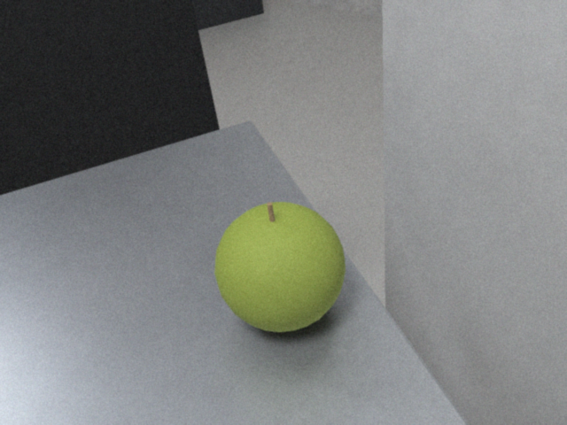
<question>Depth check: which is nearer the camera, pixel column 325, row 227 or pixel column 69, row 264? Reply in plain English.</question>
<answer>For pixel column 325, row 227 versus pixel column 69, row 264, closer to the camera is pixel column 325, row 227.</answer>
<question>Between pixel column 453, row 150 and pixel column 260, row 271, which is nearer the lens? Reply in plain English.</question>
<answer>Of pixel column 260, row 271 and pixel column 453, row 150, the shallower in depth is pixel column 260, row 271.</answer>
<question>How far from the camera would you say pixel column 11, row 206 is? No need to be exact. Reply in plain English.</question>
<answer>Seen from the camera, pixel column 11, row 206 lies at a depth of 418 millimeters.</answer>
<question>Camera-to-pixel column 347, row 278 range? No need to be exact. Reply in plain English.</question>
<answer>The distance between the lens and pixel column 347, row 278 is 326 millimeters.</answer>
<question>What is the distance between the camera and pixel column 129, row 345? No need to be exact. Reply in plain English.</question>
<answer>The distance from the camera to pixel column 129, row 345 is 308 millimeters.</answer>
<question>How long would a straight line from pixel column 260, row 271 to pixel column 347, row 278 be? No need to be exact. Reply in plain English.</question>
<answer>Pixel column 347, row 278 lies at a distance from pixel column 260, row 271 of about 77 millimeters.</answer>
<question>Measure the straight-line distance from pixel column 129, row 345 to pixel column 11, row 206. No need to be exact. Reply in plain English.</question>
<answer>The estimated distance from pixel column 11, row 206 to pixel column 129, row 345 is 174 millimeters.</answer>
